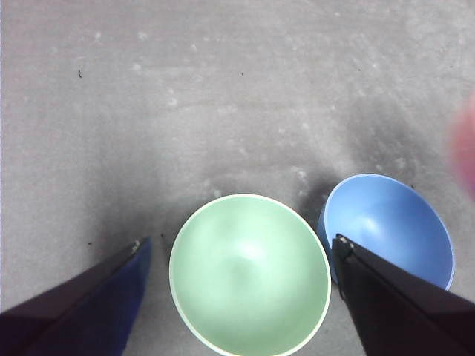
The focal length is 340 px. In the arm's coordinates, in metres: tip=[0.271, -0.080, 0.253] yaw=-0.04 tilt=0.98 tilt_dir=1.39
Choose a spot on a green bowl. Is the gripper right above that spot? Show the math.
Green bowl: pixel (250, 275)
Where the gripper would land: (200, 332)
Error right in the image ≈ 0.056 m
Error up in the image ≈ 0.072 m
Image right, in the arm's axes = (cos(yaw), sin(yaw)) = (cos(-0.04), sin(-0.04)) = (0.999, -0.040)
Image up, in the arm's axes = (-sin(yaw), cos(yaw)) = (0.040, 0.999)
Move = error right * image right + error up * image up = 0.056 * (0.999, -0.040) + 0.072 * (0.040, 0.999) = (0.059, 0.070) m
Goal = tip + move = (0.271, -0.080) + (0.059, 0.070) = (0.330, -0.010) m
Distance to move = sqrt(0.059^2 + 0.070^2) = 0.092 m
Lined up (within 0.02 m)? 0.092 >= 0.02, so no
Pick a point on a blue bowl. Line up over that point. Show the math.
Blue bowl: pixel (390, 231)
Where the gripper would land: (200, 332)
Error right in the image ≈ 0.230 m
Error up in the image ≈ 0.132 m
Image right, in the arm's axes = (cos(yaw), sin(yaw)) = (cos(-0.04), sin(-0.04)) = (0.999, -0.040)
Image up, in the arm's axes = (-sin(yaw), cos(yaw)) = (0.040, 0.999)
Move = error right * image right + error up * image up = 0.230 * (0.999, -0.040) + 0.132 * (0.040, 0.999) = (0.235, 0.123) m
Goal = tip + move = (0.271, -0.080) + (0.235, 0.123) = (0.506, 0.043) m
Distance to move = sqrt(0.235^2 + 0.123^2) = 0.265 m
Already lined up (within 0.02 m)? 0.265 >= 0.02, so no
